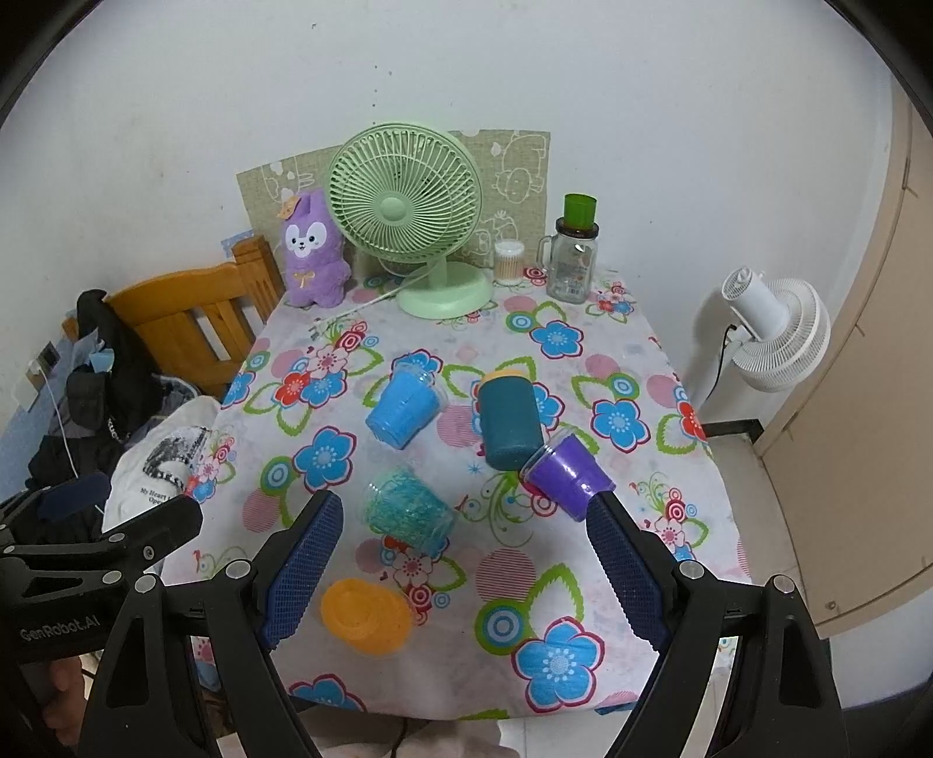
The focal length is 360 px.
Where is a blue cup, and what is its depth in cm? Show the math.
Position in the image: (404, 409)
Opposite edges: (381, 393), (429, 421)
Apparent size = sqrt((429 - 381)^2 + (421 - 393)^2) = 56 px
True size ≈ 6.4 cm
Depth = focal length * true size / apparent size = 360 * 6.4 / 56 = 41.1 cm
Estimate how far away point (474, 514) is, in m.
0.360
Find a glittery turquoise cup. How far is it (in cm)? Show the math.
Position in the image: (409, 511)
Opposite edges: (372, 491), (450, 532)
Apparent size = sqrt((450 - 372)^2 + (532 - 491)^2) = 88 px
True size ≈ 7.9 cm
Depth = focal length * true size / apparent size = 360 * 7.9 / 88 = 32.3 cm
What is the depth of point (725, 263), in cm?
64.6
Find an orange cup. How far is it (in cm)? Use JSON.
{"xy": [366, 616], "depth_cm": 22.6}
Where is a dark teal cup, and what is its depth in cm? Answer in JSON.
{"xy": [509, 423], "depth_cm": 37.1}
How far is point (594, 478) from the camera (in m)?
0.318
